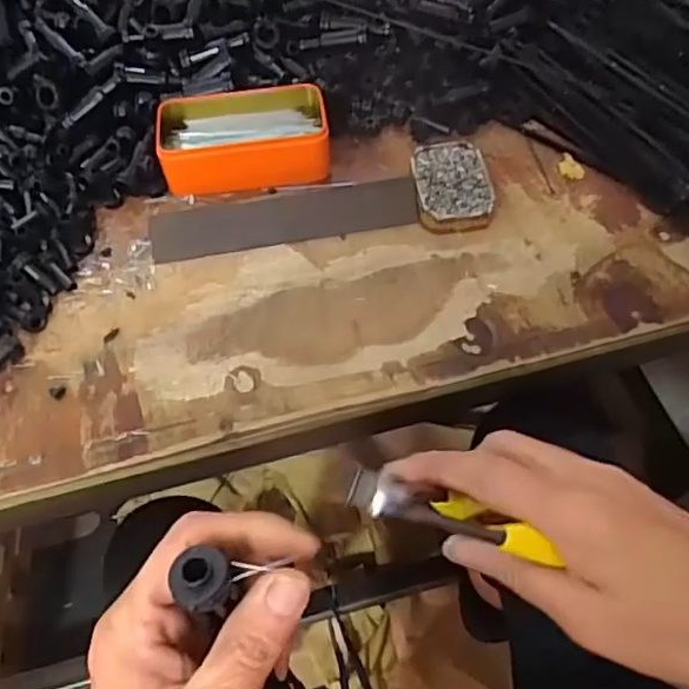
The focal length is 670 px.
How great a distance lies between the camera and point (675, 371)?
99.5cm

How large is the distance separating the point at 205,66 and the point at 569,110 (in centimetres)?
32.5

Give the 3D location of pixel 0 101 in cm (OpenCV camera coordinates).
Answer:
(-29.6, -20.9, 57.5)

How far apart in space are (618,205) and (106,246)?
420mm

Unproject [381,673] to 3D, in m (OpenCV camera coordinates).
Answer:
(0.054, 0.484, 0.983)

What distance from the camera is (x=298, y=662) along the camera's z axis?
1.00 m

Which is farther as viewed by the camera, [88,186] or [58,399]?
[88,186]

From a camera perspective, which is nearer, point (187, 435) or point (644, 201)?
point (187, 435)

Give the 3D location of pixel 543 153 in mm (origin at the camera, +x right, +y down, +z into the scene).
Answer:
(174, -167, 585)

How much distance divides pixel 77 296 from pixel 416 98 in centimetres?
34.9

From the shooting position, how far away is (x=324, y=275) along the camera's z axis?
524 millimetres

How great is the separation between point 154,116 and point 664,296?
17.16 inches

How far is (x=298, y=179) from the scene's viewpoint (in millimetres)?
573

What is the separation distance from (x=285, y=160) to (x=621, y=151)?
0.928 feet

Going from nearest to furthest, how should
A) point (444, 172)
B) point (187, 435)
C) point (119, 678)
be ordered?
point (119, 678), point (187, 435), point (444, 172)

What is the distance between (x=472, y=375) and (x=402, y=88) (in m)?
0.30

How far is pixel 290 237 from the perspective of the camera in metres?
0.55

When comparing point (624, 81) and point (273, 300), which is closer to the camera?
point (273, 300)

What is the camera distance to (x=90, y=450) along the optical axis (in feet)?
1.47

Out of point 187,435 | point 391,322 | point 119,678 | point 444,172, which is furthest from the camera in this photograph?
point 444,172

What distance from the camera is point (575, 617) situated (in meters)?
0.25

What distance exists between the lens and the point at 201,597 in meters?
0.21

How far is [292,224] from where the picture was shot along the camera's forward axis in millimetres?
548
